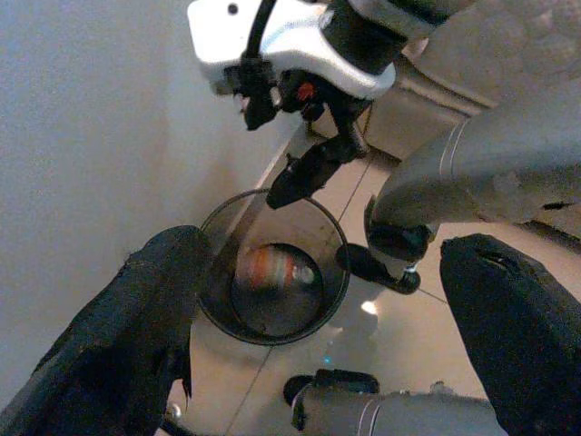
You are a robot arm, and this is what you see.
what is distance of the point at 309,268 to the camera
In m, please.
0.786 m.
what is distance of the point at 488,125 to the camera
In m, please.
0.291 m.
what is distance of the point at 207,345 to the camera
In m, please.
0.758 m.
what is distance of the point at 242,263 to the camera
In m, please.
0.787 m.
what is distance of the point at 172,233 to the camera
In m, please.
0.088 m.
